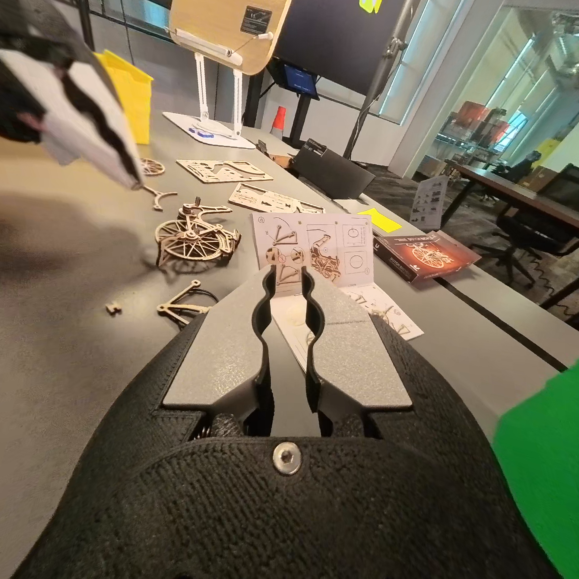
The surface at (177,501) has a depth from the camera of 44 mm.
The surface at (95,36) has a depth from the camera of 1905 mm.
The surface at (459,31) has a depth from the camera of 3734 mm.
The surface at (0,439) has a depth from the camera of 119 mm.
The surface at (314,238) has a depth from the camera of 270 mm.
